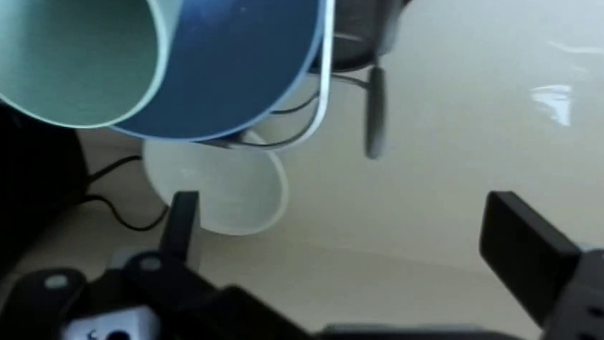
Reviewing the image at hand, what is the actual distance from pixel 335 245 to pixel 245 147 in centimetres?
22.4

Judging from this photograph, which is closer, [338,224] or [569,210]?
[569,210]

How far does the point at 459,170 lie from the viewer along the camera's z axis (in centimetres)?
43.5

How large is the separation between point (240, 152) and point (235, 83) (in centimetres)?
16.4

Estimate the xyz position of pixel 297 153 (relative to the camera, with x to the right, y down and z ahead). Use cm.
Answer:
(-0.4, -1.4, 45.9)

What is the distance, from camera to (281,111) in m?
0.432

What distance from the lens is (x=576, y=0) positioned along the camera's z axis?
0.339m

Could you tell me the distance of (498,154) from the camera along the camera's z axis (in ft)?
1.374

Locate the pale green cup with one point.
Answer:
[46, 22]

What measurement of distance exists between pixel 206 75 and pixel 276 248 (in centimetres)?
24.8

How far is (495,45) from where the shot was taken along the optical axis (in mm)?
366

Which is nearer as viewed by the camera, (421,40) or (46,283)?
(46,283)

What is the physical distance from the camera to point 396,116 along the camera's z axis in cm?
41.7

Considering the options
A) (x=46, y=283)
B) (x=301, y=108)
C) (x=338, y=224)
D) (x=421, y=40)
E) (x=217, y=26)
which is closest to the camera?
(x=46, y=283)

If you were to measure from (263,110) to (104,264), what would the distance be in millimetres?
307

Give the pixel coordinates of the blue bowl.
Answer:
[241, 36]

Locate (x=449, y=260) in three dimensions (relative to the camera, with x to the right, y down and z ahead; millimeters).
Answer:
(130, 80, 493)

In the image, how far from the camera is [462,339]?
3.87 inches

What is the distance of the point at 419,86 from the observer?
0.396 metres
